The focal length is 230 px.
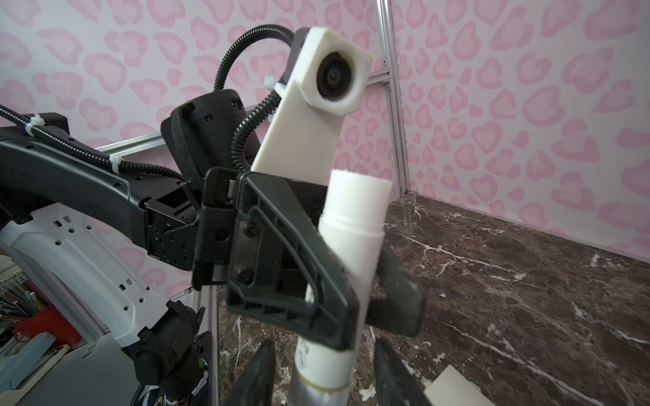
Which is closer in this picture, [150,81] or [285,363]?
[285,363]

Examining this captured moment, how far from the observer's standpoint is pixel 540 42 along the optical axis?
43.7 cm

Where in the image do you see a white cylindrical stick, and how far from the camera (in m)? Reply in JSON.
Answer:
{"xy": [354, 218], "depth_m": 0.079}

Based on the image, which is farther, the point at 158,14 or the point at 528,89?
the point at 158,14

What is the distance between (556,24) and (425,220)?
1.459 ft

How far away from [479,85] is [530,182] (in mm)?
245

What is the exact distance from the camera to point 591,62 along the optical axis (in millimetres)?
389

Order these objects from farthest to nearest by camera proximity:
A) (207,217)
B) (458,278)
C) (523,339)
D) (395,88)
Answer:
(395,88) > (458,278) > (523,339) > (207,217)

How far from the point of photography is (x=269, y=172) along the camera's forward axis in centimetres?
14.6

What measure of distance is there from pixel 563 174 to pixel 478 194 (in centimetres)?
18.9

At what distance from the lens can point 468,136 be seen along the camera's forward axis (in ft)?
2.031

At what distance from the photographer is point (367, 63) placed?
116 mm

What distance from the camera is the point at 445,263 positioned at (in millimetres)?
495

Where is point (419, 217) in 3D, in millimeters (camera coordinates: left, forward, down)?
(-289, 679, 40)

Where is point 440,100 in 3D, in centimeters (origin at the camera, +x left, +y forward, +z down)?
(-34.0, 65.7, -27.7)

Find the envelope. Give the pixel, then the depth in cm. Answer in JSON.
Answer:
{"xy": [454, 386], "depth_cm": 30.0}

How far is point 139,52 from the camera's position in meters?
0.514

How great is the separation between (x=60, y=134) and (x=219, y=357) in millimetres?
403

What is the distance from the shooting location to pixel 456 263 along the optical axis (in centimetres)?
48.7
